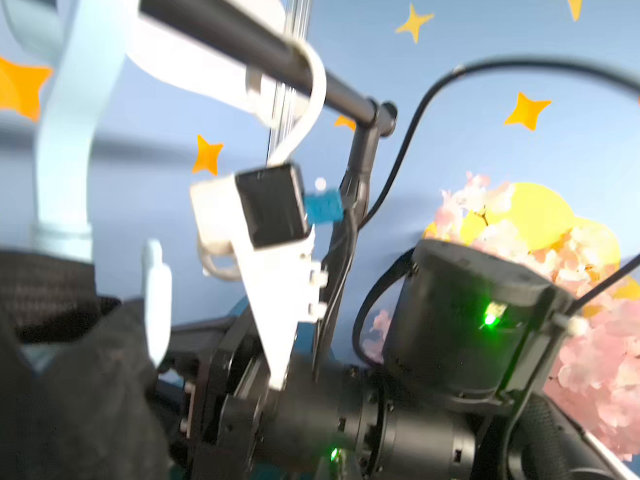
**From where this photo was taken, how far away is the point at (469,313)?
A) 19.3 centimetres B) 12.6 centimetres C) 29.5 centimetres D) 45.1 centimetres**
B

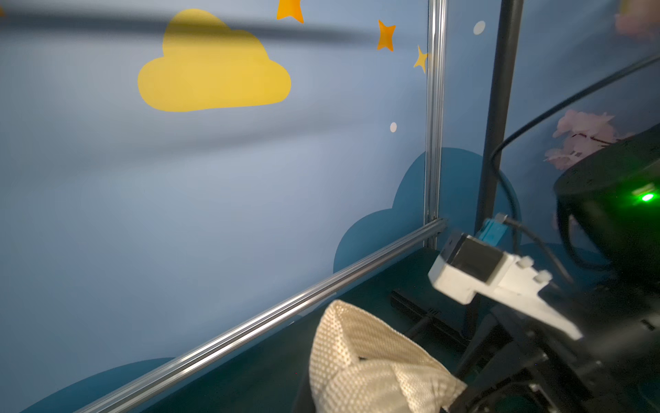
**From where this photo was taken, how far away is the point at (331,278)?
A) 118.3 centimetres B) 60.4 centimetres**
B

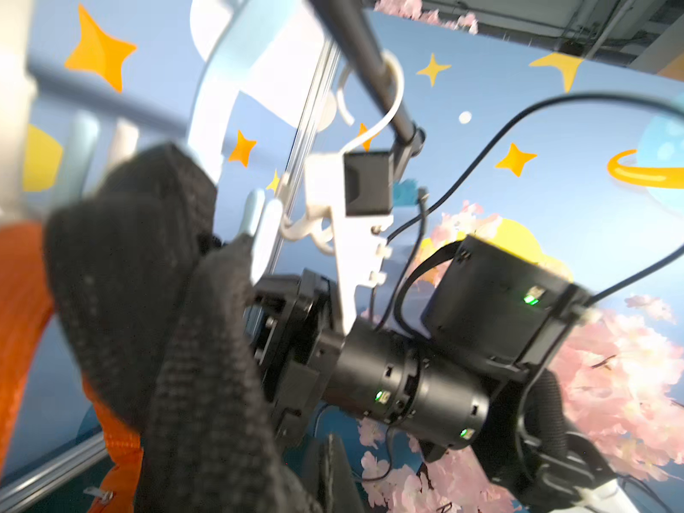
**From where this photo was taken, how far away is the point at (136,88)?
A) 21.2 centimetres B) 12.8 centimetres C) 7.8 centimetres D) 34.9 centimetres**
D

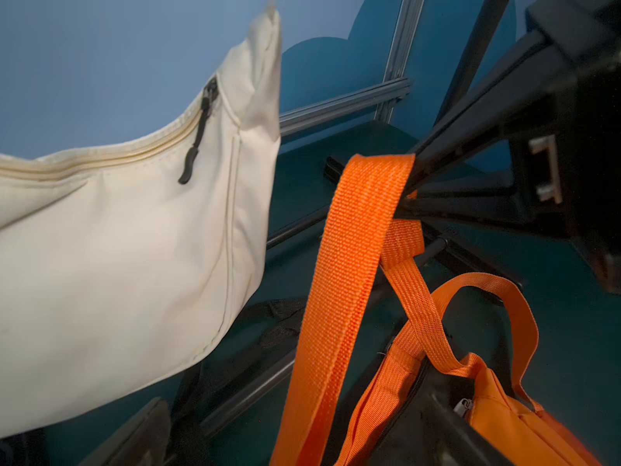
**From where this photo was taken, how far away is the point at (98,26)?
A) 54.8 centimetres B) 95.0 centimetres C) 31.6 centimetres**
C

